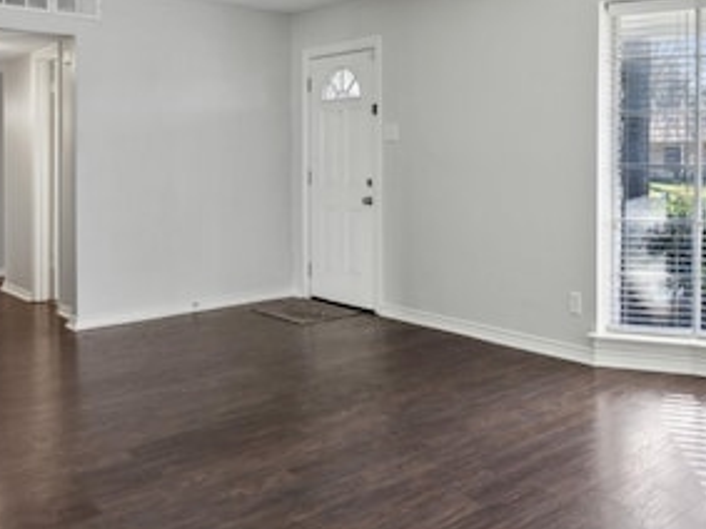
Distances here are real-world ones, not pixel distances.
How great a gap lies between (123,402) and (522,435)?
2155 mm

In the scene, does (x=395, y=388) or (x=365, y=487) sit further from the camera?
(x=395, y=388)

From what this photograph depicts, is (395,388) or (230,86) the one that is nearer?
(395,388)

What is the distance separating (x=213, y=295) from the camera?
6.59m

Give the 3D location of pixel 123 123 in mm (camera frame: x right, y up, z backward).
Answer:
(-1712, 1130, -6011)

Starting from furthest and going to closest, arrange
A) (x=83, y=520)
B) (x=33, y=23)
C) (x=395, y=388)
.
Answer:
(x=33, y=23)
(x=395, y=388)
(x=83, y=520)

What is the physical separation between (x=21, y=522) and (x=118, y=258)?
10.9ft

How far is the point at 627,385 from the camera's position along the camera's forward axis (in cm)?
386

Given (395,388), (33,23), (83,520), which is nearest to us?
(83,520)

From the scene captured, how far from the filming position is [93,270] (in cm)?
604

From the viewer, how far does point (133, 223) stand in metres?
6.15

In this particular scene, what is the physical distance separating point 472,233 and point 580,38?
157 centimetres

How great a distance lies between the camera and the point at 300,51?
6.54 metres

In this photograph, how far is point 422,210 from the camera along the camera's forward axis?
5.39 meters

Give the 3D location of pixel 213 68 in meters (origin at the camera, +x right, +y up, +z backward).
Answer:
(-1.14, 1.68, -6.33)

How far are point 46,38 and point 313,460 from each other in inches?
176

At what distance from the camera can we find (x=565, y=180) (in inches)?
169

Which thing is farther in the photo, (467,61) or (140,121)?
(140,121)

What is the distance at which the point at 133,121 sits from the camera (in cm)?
605

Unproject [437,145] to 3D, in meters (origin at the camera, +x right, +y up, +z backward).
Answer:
(0.63, 0.87, -5.19)

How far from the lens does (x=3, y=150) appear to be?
858 cm

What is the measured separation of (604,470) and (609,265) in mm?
1643

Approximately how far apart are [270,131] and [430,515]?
15.2 ft
